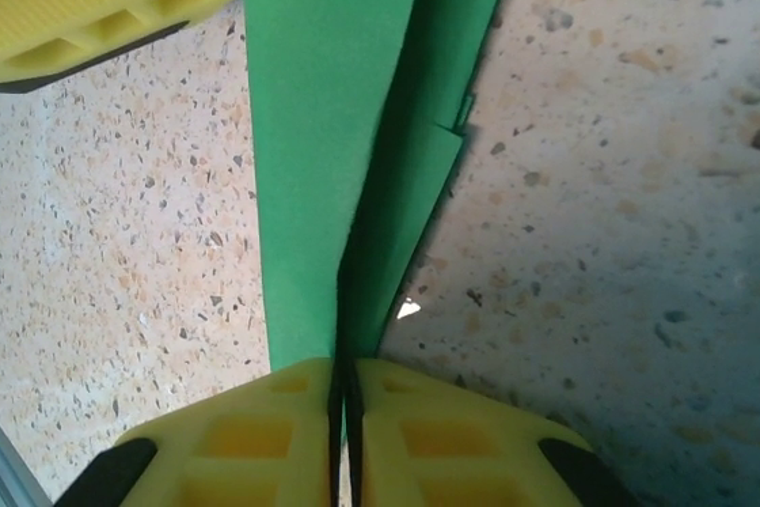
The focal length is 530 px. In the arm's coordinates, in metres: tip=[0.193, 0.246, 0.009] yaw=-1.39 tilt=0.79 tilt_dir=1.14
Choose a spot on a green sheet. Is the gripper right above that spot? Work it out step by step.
Green sheet: at (364, 48)
Spot straight below the gripper: (361, 375)
Offset right in the image ≈ 0.008 m
Offset up in the image ≈ 0.056 m
Image right, in the arm's axes = (cos(yaw), sin(yaw)) = (cos(-1.39), sin(-1.39)) = (0.180, -0.984)
Image up, in the arm's axes = (-sin(yaw), cos(yaw)) = (0.984, 0.180)
Move = offset right · image right + offset up · image up = 0.008 · (0.180, -0.984) + 0.056 · (0.984, 0.180) = (0.057, 0.002) m
Target = tip + move = (0.193, 0.246) + (0.057, 0.002) = (0.250, 0.248) m
Length of the move = √(0.057² + 0.002²) = 0.057 m
Lined up (within 0.02 m)? 0.057 ≥ 0.02, so no
